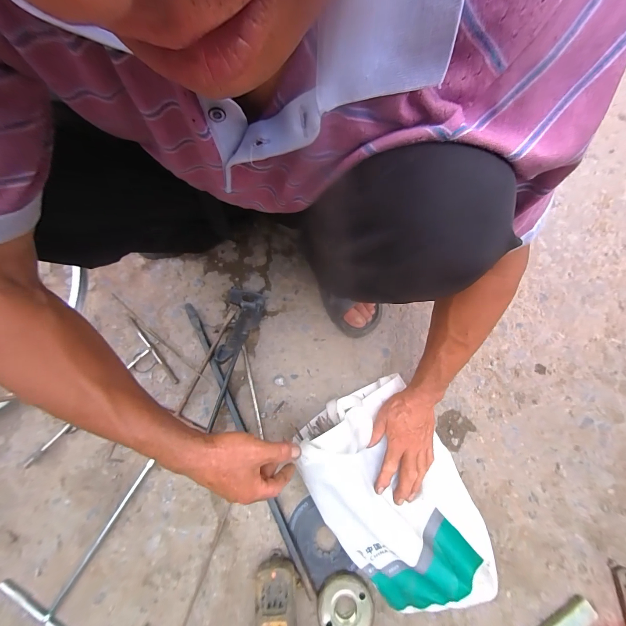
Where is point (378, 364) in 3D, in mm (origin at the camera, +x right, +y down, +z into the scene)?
(138, 108, 563)

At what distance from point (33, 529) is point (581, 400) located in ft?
3.417

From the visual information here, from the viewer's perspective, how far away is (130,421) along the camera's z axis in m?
0.259

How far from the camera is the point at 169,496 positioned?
1.535ft

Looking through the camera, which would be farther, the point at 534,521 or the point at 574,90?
the point at 534,521

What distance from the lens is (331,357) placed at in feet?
1.844

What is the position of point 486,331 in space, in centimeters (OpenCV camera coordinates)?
(24.1, 2.5, 37.4)

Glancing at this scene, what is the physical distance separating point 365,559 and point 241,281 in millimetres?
549

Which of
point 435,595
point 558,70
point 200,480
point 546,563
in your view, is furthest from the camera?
point 546,563

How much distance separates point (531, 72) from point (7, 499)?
85.5 cm

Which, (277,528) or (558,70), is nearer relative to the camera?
(558,70)

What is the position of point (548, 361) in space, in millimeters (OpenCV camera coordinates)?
(506, 103, 578)

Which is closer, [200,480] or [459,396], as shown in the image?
[200,480]

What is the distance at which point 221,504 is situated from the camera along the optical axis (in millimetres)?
470

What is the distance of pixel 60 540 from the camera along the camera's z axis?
0.447 meters

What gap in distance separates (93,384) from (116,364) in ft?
0.144

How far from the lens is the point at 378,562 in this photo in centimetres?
40.2

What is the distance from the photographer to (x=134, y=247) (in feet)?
1.232

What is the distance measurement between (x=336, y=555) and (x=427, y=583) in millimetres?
139

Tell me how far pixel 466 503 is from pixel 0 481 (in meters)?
0.789

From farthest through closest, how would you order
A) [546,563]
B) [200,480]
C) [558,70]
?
1. [546,563]
2. [200,480]
3. [558,70]

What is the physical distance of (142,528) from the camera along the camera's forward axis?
1.499ft

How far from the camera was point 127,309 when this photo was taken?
583 millimetres
